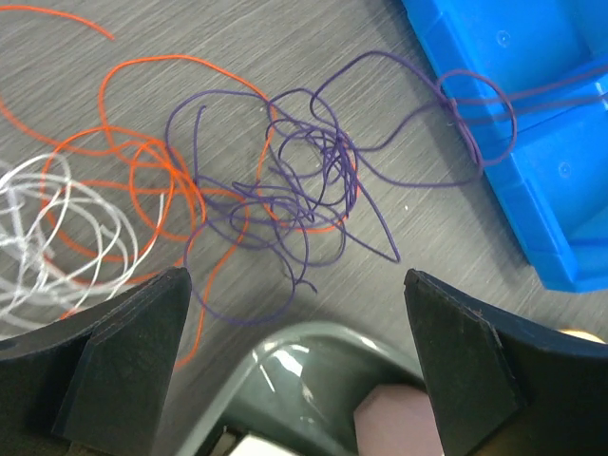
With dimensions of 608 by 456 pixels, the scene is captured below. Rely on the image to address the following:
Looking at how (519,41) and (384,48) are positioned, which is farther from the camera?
(519,41)

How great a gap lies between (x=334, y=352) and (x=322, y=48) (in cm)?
25.6

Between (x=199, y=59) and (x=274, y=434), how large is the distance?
0.30 m

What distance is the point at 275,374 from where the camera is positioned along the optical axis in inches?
11.43

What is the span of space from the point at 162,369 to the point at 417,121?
30.7 centimetres

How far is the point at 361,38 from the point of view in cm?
33.0

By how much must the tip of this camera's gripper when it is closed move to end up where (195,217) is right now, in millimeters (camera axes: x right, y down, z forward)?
(-80, -28, 132)

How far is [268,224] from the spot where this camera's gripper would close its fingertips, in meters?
0.15

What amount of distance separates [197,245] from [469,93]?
0.838ft

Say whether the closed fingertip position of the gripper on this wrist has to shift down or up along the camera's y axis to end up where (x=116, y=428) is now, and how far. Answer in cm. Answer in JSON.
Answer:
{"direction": "down", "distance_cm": 3.0}

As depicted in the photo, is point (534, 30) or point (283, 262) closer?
point (283, 262)

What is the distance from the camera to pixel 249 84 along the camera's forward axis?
11.74 inches

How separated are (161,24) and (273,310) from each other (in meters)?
0.23

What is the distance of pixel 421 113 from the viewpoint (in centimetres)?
34.6

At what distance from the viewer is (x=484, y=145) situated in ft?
1.07

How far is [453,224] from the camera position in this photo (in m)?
0.35

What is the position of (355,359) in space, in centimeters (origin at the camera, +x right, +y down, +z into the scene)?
(4.2, 10.6, 30.5)

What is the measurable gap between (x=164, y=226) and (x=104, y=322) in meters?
0.20

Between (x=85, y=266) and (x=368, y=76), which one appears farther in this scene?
(x=368, y=76)

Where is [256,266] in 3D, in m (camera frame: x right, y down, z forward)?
(-0.039, 0.029, 0.294)

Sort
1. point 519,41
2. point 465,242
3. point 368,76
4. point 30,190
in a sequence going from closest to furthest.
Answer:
point 30,190, point 368,76, point 465,242, point 519,41

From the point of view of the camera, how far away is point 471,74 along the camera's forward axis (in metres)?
0.30

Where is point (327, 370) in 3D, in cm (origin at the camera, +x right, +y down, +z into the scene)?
(1.8, 11.5, 30.5)

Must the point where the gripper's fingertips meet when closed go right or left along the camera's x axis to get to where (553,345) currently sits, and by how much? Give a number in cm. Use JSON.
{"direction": "right", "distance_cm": 5.1}

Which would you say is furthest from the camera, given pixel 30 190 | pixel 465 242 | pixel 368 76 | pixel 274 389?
pixel 465 242

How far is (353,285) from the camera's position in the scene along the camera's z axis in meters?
0.32

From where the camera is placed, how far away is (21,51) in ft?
0.82
